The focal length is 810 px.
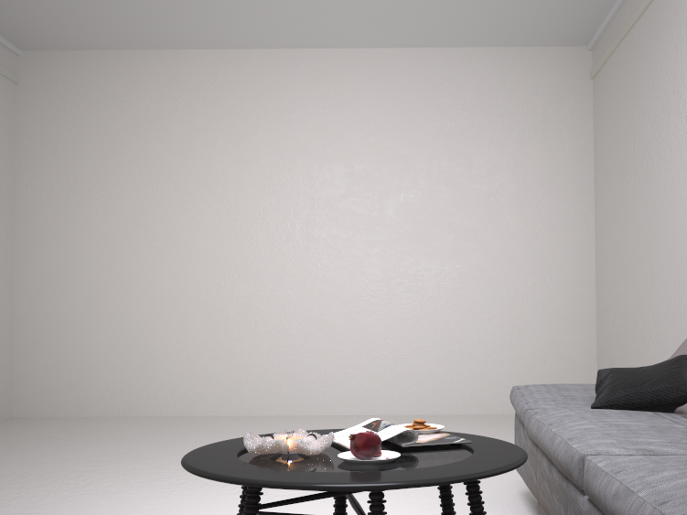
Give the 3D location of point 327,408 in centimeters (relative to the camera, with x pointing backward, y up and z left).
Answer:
(-699, -131, 13)

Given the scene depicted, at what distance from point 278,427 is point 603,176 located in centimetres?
334

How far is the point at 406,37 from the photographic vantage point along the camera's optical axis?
6.94 m

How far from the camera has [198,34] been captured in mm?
6952

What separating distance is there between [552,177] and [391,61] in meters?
1.74

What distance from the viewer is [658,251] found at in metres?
5.16

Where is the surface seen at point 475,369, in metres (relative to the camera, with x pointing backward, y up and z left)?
(-6.92, -0.97, -1.14)

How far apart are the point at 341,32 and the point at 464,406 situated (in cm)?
333

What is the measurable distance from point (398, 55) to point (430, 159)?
3.17 ft

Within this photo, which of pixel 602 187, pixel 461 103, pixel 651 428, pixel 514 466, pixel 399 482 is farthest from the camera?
pixel 461 103

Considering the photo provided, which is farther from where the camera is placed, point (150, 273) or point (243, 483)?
point (150, 273)

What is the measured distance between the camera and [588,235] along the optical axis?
6.93m

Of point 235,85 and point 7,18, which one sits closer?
point 7,18

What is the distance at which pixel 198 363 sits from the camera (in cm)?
711

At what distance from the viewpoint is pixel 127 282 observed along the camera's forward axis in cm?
722

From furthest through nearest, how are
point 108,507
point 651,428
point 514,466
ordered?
point 108,507, point 651,428, point 514,466

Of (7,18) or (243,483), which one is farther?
(7,18)

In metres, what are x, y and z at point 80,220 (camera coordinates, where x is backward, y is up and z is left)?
(-7.29, 0.31, 2.29)

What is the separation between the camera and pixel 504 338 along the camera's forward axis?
6.92 metres

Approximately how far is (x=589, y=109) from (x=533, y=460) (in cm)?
469

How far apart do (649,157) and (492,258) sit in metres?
1.93

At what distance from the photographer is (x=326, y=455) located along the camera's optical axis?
221cm

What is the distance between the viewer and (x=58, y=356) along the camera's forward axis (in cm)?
722
